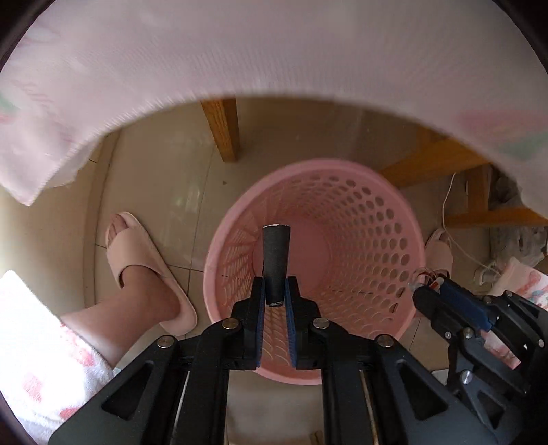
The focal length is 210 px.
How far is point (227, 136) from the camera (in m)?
0.282
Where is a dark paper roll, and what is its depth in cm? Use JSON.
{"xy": [276, 260], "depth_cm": 13.0}
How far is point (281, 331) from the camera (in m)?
0.274
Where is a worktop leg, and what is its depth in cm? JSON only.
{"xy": [223, 128], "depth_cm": 25.7}
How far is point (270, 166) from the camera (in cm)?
39.9
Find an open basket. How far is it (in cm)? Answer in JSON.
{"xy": [394, 219], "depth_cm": 22.3}
